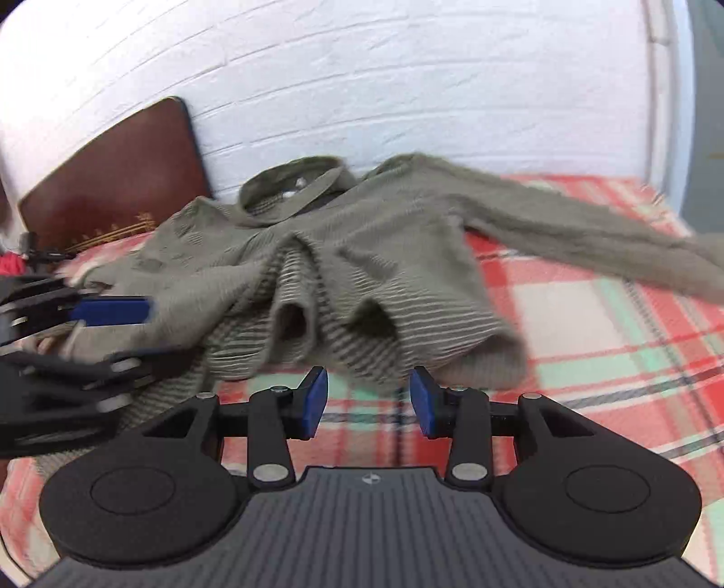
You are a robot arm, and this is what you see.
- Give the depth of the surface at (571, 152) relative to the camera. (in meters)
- Its depth is about 0.424 m.
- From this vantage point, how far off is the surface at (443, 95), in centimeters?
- Depth: 41.4 cm.
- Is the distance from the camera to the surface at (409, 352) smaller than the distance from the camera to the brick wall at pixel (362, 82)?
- Yes
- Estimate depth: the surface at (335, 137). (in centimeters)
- The depth is 47.5 cm.
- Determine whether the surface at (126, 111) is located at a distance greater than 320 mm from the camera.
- Yes
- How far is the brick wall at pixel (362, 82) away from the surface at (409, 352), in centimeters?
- 42.7 cm
